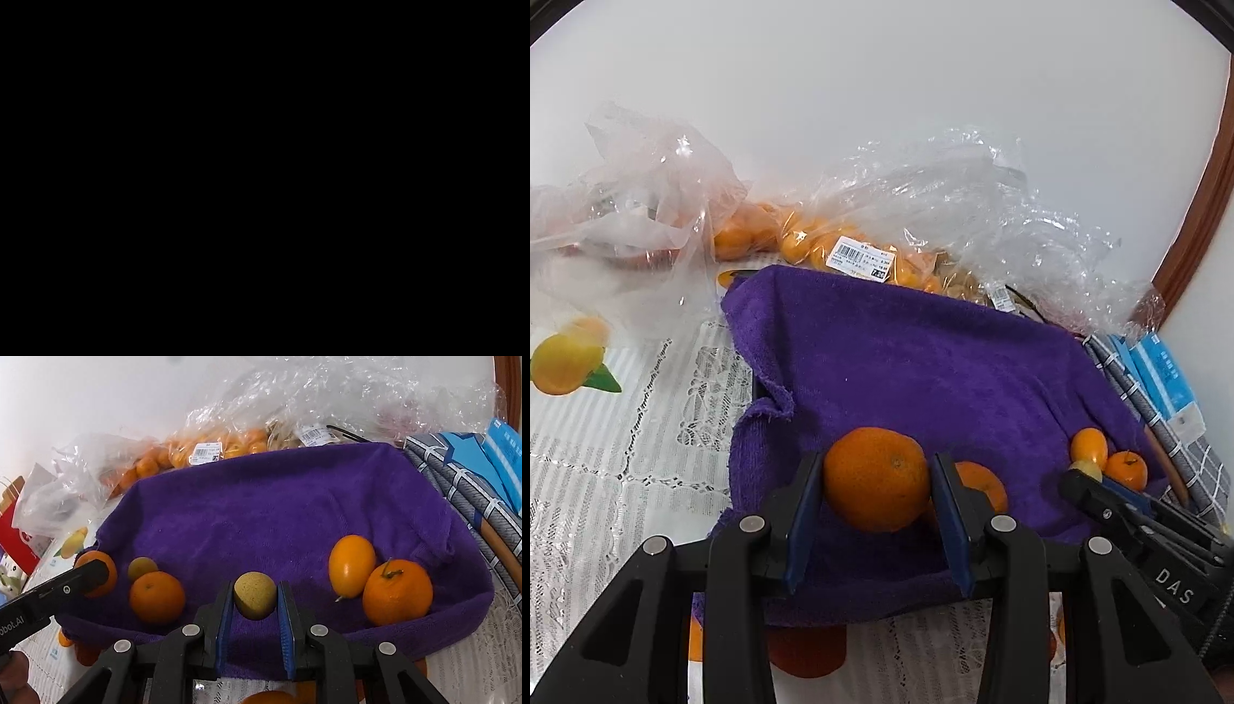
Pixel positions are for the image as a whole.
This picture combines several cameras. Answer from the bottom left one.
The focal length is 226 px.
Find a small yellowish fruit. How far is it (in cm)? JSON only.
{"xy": [254, 600], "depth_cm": 10.6}
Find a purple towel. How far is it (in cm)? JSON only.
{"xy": [269, 515], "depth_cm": 21.6}
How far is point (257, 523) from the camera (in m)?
0.21
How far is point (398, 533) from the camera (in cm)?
15.9
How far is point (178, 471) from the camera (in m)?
0.26
